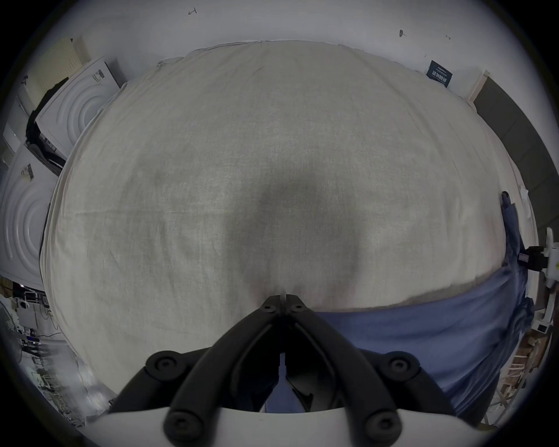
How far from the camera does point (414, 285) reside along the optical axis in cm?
10.6

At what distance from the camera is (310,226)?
12.4cm

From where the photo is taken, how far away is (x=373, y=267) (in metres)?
0.113

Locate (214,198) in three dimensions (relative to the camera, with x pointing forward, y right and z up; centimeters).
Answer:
(13.3, -5.5, 2.2)

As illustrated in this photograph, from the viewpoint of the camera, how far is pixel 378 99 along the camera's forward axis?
0.601 feet

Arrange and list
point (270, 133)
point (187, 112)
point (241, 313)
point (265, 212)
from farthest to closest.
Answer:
point (187, 112), point (270, 133), point (265, 212), point (241, 313)

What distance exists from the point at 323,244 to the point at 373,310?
0.070m

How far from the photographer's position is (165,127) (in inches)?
6.87

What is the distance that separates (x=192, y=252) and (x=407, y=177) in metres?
0.218

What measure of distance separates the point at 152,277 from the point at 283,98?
0.821ft

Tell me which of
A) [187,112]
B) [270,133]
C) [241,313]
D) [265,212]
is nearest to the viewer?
[241,313]

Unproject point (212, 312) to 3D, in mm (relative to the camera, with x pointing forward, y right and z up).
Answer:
(106, -51, -66)

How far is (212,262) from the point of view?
11.8 centimetres

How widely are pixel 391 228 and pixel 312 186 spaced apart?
0.254ft

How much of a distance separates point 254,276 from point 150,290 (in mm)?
101

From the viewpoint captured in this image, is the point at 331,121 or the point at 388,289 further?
the point at 331,121

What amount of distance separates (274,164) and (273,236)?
2.56 inches

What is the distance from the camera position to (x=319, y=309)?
10.6 cm

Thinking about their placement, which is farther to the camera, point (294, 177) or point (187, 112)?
point (187, 112)

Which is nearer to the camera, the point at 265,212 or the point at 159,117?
the point at 265,212

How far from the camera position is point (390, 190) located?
0.432 feet

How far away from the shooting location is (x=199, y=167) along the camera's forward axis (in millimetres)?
145

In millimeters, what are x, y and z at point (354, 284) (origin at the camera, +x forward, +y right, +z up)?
(110, 55, -45)
